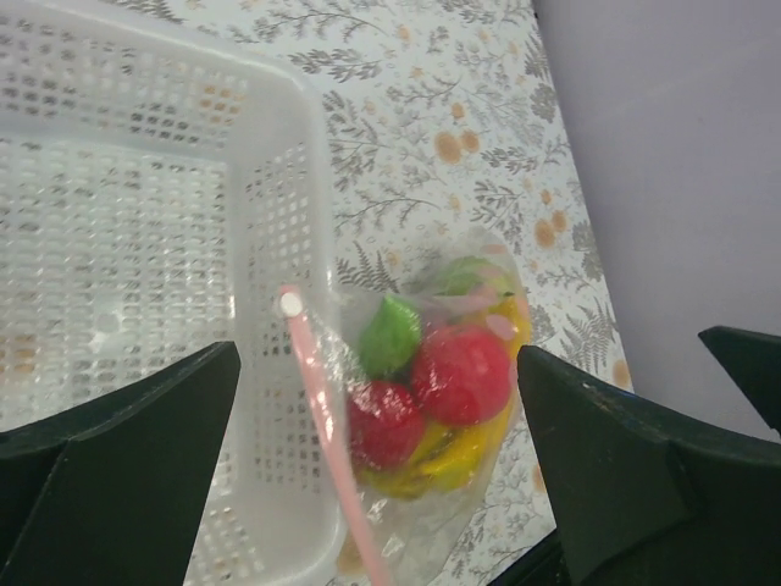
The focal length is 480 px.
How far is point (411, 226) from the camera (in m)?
0.511
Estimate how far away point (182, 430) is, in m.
0.110
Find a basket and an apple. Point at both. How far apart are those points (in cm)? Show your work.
Basket: pixel (166, 173), depth: about 37.4 cm
Apple: pixel (461, 365), depth: about 34.2 cm
Gap in the image plane: about 26.9 cm
Depth gap = 37.4 - 34.2 = 3.2 cm
Distance = sqrt(gap in the image plane^2 + depth gap^2) = sqrt(26.9^2 + 3.2^2) = 27.1 cm
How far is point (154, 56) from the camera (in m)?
0.295
